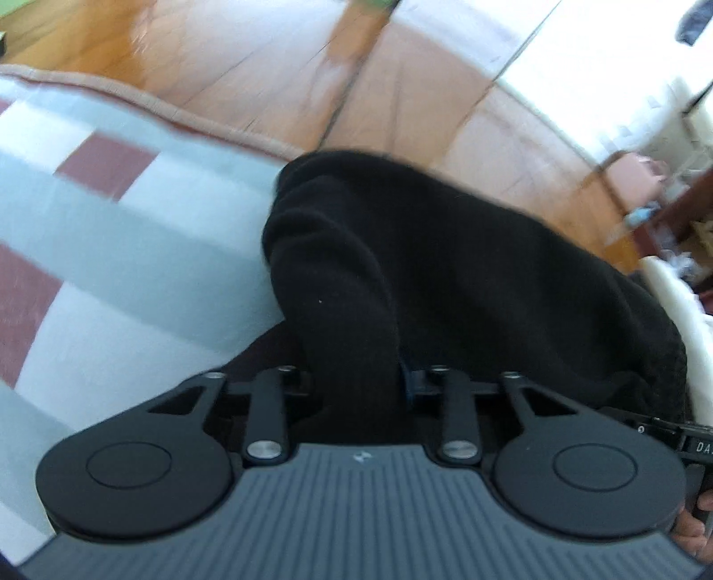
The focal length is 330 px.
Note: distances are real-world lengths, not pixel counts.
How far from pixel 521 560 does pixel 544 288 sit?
17.9 centimetres

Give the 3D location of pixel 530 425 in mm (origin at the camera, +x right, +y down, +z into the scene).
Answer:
(41, 31, 70)

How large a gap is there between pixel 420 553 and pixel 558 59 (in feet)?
4.689

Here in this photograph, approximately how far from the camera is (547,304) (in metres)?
0.183

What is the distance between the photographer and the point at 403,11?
0.827 metres

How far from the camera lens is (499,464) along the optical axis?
0.058m

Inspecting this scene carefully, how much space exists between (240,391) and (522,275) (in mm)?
166

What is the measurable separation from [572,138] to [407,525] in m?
1.559

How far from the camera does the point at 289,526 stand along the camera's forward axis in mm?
45

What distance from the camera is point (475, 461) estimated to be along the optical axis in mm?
61

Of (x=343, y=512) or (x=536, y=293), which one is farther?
(x=536, y=293)

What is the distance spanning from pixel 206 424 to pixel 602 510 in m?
0.090

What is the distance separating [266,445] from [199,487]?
1.9cm

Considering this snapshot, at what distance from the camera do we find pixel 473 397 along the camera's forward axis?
9.5cm

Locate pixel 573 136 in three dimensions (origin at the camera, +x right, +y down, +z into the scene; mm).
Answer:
(907, -685, 1087)

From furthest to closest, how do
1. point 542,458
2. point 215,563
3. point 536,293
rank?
point 536,293, point 542,458, point 215,563

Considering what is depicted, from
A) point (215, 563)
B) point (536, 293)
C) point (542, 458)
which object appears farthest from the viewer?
point (536, 293)

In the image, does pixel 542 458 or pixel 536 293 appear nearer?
pixel 542 458

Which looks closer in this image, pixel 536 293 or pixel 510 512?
pixel 510 512

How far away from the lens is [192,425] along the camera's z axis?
0.069 metres

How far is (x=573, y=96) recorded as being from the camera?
946 millimetres

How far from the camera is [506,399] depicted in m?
0.089

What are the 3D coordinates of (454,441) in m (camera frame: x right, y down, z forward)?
(0.021, 0.033, 0.069)
